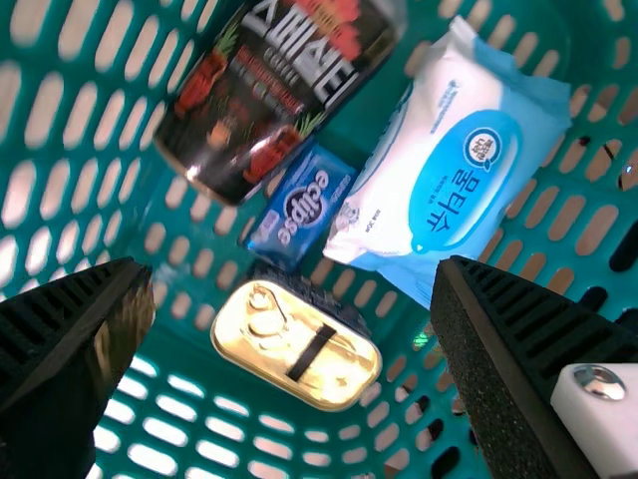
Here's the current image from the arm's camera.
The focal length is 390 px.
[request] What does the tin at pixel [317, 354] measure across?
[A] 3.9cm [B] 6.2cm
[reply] [B]
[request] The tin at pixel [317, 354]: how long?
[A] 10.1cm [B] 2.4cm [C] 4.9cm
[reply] [A]
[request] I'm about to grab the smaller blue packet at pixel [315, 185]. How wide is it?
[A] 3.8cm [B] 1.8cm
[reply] [A]
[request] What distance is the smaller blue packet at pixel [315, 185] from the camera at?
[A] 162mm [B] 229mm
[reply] [B]
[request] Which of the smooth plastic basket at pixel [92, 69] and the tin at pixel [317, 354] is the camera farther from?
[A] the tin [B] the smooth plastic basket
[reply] [A]
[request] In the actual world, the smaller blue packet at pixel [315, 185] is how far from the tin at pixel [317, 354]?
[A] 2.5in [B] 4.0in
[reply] [B]
